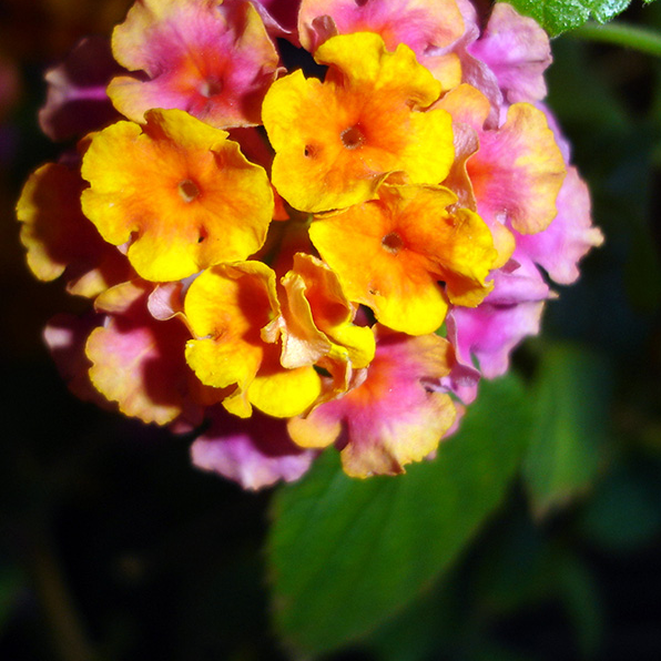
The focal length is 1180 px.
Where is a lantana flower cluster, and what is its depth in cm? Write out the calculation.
Pixel: (304, 205)
Edge pixels: (72, 387), (536, 24)
Apparent size = sqrt((536 - 72)^2 + (387 - 24)^2) = 589 px
Physical size ≈ 2.8 cm
Distance = focal length * physical size / apparent size = 1180 * 2.8 / 589 = 5.6 cm
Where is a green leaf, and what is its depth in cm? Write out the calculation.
Pixel: (566, 426)
Edge pixels: (549, 510), (579, 346)
Apparent size = sqrt((579 - 549)^2 + (510 - 346)^2) = 167 px
Physical size ≈ 1.4 cm
Distance = focal length * physical size / apparent size = 1180 * 1.4 / 167 = 9.9 cm
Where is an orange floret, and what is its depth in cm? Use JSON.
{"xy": [174, 195], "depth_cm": 5.6}
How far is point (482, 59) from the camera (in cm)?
5.7
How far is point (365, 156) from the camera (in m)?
0.06
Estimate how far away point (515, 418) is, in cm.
7.6
